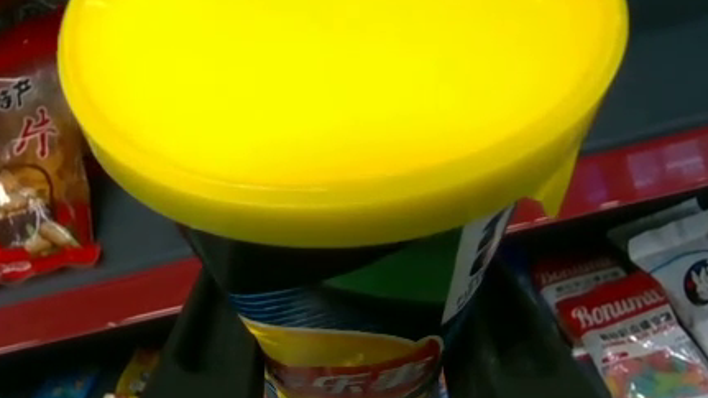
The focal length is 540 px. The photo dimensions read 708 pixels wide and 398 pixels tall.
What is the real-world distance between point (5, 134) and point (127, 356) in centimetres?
52.4

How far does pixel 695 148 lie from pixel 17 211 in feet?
1.722

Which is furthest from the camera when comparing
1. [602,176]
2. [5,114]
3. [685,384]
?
[685,384]

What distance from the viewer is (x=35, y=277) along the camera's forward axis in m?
0.439

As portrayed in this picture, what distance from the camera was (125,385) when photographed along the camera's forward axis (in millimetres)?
822

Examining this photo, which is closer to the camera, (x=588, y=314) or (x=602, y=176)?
(x=602, y=176)

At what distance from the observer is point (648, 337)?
67.5 centimetres

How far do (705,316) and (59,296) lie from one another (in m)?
0.726

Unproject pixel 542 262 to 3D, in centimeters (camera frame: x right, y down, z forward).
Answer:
(28.0, 9.7, 81.8)

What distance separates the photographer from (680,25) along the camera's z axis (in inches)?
19.28

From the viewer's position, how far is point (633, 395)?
0.649 metres

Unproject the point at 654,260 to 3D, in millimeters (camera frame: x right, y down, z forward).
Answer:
(395, 83, 736)

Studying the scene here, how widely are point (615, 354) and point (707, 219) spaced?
0.245 m

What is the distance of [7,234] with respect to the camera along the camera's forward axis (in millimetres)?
439

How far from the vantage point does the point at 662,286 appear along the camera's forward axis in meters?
0.712

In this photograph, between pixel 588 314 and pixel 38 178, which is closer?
pixel 38 178

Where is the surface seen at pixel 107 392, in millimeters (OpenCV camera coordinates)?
(-404, 317, 825)

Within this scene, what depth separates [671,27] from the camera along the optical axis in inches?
19.32

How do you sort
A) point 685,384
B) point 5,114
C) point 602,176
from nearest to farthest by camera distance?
point 602,176
point 5,114
point 685,384

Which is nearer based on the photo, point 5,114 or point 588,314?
point 5,114

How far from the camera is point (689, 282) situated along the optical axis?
2.320ft

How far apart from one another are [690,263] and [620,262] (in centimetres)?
8.1

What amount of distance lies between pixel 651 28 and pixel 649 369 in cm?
40.0
